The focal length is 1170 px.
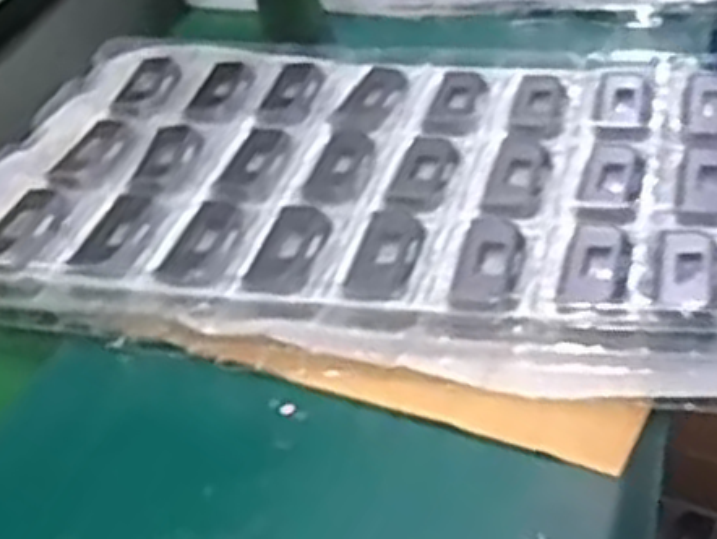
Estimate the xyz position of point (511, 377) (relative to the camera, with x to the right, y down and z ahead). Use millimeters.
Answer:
(82, 57, 623)

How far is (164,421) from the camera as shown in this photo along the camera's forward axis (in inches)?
25.08

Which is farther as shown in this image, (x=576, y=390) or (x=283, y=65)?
(x=283, y=65)

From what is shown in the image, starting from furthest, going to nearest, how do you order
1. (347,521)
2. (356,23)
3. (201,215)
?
(356,23) → (201,215) → (347,521)

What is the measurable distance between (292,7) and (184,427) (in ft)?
1.462

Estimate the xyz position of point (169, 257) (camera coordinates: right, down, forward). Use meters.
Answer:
(-0.111, -0.007, 0.696)

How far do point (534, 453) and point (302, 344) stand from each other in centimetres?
14.4

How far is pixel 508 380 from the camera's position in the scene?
62.4 cm

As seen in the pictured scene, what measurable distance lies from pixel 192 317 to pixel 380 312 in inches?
4.33

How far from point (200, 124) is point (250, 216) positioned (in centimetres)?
13.1

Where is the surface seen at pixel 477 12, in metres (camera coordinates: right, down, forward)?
(0.105, -0.227, 1.020)

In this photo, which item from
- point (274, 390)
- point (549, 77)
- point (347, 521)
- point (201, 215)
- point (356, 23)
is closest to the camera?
point (347, 521)

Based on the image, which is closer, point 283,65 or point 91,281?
point 91,281

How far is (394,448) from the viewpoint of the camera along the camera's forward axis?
615mm

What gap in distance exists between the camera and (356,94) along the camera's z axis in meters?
0.839

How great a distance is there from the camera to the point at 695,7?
0.958 m

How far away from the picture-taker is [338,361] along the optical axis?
0.651 m

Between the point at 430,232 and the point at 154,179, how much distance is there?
19.4 centimetres

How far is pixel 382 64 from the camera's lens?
0.871 m

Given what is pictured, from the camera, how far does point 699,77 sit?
0.788 metres

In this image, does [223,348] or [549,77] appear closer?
[223,348]

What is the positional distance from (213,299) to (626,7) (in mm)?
503

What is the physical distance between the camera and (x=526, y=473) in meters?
0.590
